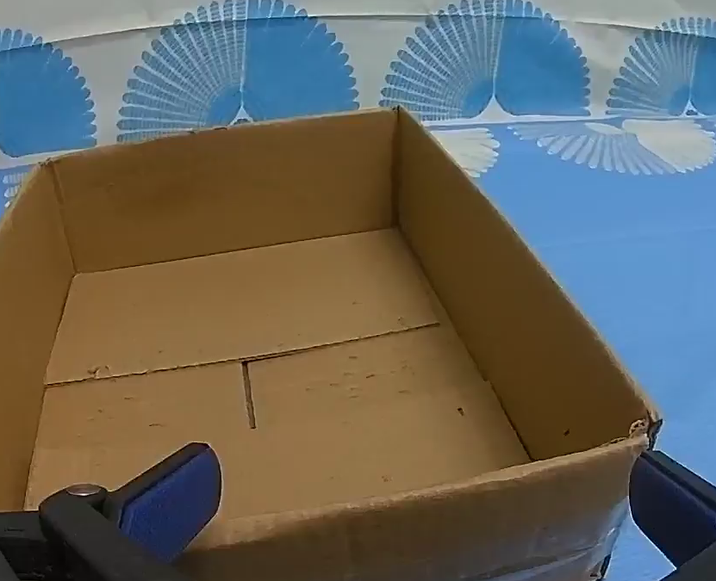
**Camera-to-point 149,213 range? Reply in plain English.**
From the look of it, point 149,213 is 0.468 meters from the camera.

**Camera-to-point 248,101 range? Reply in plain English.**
From the look of it, point 248,101 is 0.697 meters from the camera.

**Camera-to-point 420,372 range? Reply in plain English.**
From the look of it, point 420,372 is 0.372 meters from the camera.

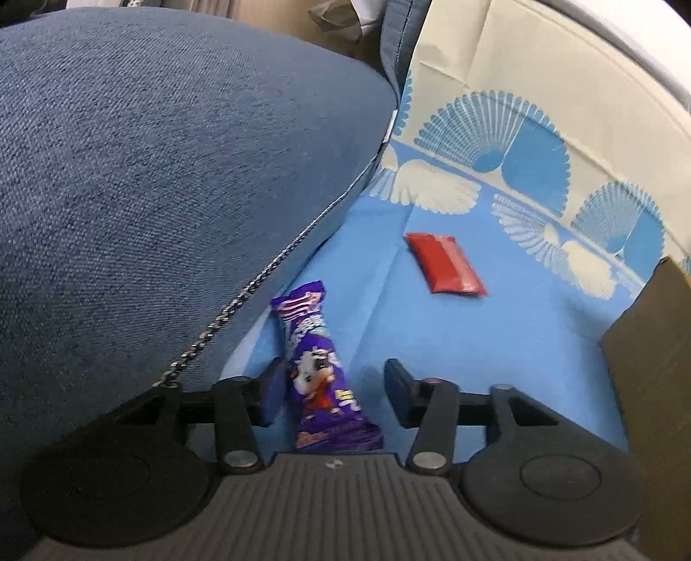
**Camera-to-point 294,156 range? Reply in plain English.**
From the look of it, point 294,156 is 0.146 meters from the camera.

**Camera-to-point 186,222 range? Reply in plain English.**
From the look of it, point 186,222 is 0.086 meters from the camera.

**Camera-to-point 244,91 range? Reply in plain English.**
From the look of it, point 244,91 is 0.098 meters from the camera.

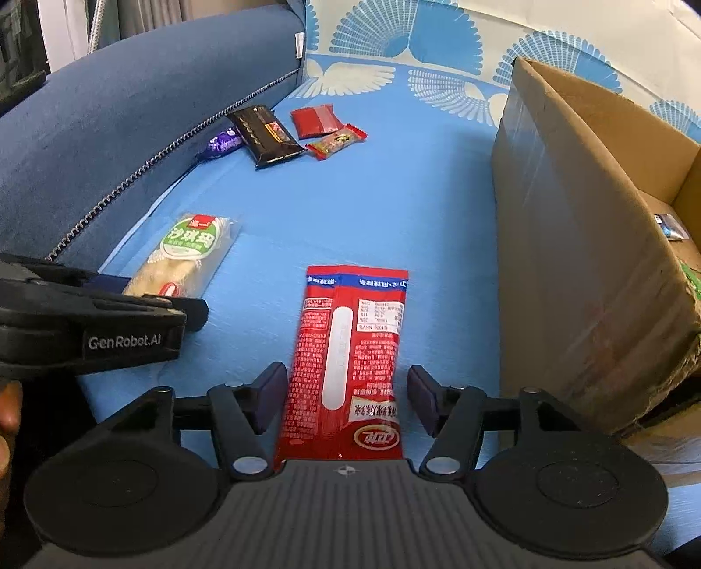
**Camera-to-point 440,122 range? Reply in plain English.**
From the look of it, point 440,122 is 0.388 meters from the camera.

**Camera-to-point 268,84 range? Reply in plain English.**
From the look of it, point 268,84 is 0.416 meters from the camera.

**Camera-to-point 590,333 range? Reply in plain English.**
From the look of it, point 590,333 is 0.086 meters from the camera.

